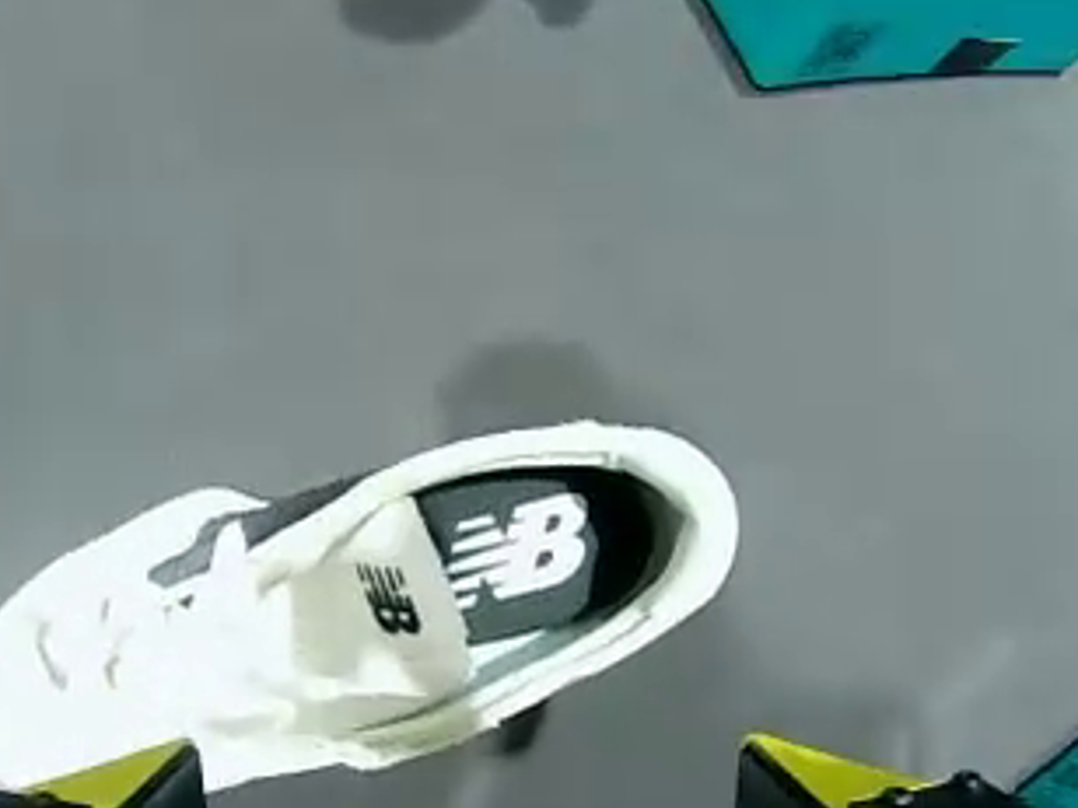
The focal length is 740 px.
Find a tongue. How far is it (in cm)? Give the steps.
Location: (365, 624)
Edges: (284, 657), (448, 587)
Size in pixels = √((448 - 284)² + (657 - 587)²) = 178 px
True size ≈ 5.0 cm
Distance from the camera = focal length · true size / size in pixels = 740 · 5.0 / 178 = 20.8 cm
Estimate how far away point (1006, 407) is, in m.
0.316
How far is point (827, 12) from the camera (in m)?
0.250
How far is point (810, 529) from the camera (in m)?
0.304
